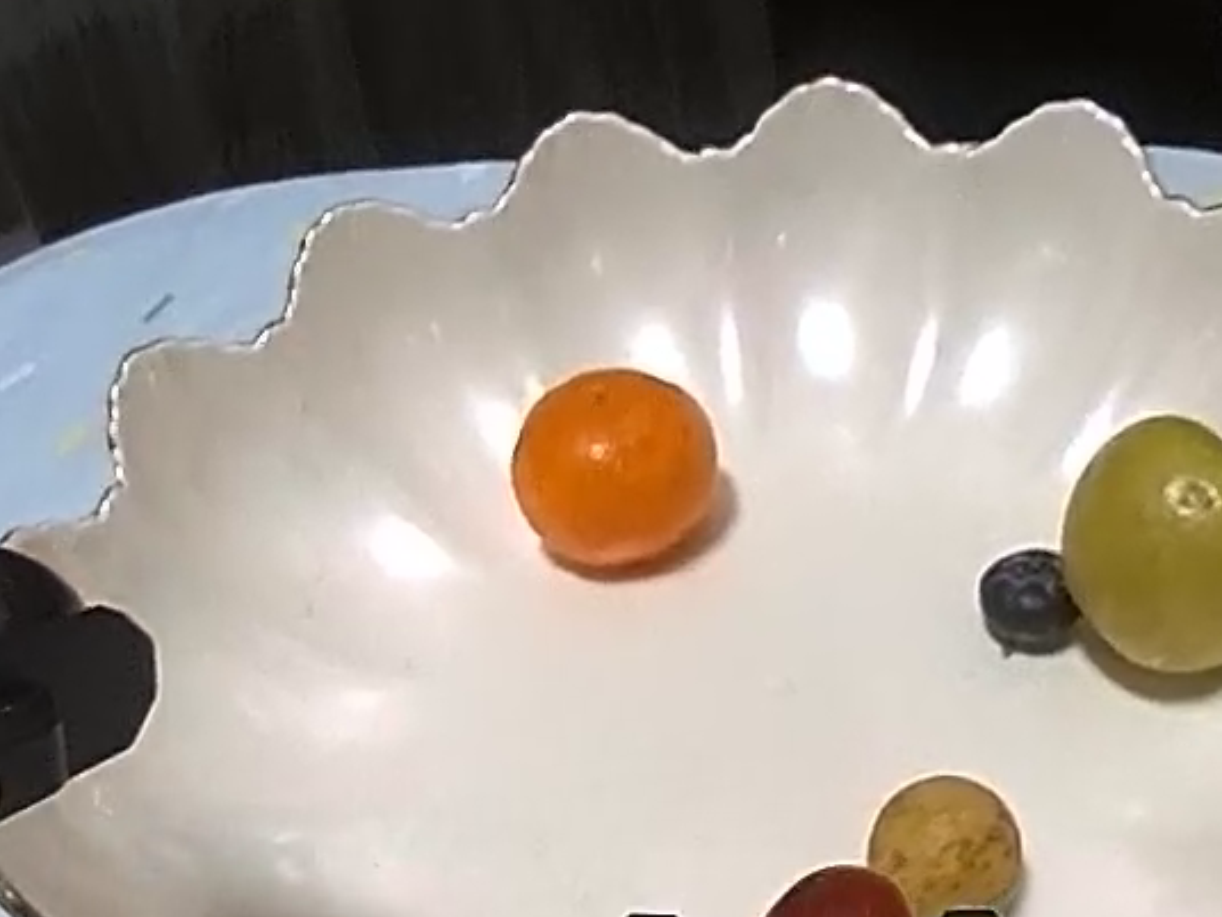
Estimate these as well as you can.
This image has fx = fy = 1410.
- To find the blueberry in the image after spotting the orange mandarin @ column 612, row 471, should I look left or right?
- Right.
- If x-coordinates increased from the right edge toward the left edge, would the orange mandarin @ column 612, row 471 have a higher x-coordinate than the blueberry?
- Yes.
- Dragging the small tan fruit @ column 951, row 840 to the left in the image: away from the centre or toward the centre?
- Toward the centre.
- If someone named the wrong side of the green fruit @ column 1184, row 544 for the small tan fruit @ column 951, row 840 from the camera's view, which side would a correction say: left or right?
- Left.
